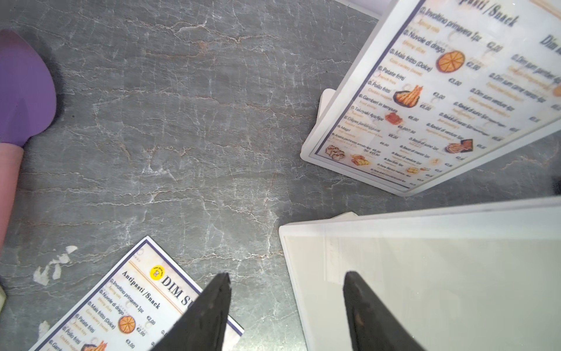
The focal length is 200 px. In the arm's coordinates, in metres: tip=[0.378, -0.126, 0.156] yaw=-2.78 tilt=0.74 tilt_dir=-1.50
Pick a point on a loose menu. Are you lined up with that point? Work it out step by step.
Loose menu: at (136, 304)
Going straight down, the gripper lands at: (253, 248)
Error right in the image: about -0.113 m
Error up in the image: about -0.045 m
Image right, in the arm's axes = (cos(yaw), sin(yaw)) = (cos(-2.78), sin(-2.78)) = (-0.935, -0.354)
Image up, in the arm's axes = (-sin(yaw), cos(yaw)) = (0.354, -0.935)
Move = error right * image right + error up * image up = -0.113 * (-0.935, -0.354) + (-0.045) * (0.354, -0.935) = (0.090, 0.082) m
Target = tip + move = (0.378, -0.126) + (0.090, 0.082) = (0.468, -0.044) m
Distance to move = sqrt(0.090^2 + 0.082^2) = 0.122 m
Lined up (within 0.02 m)? 0.122 >= 0.02, so no
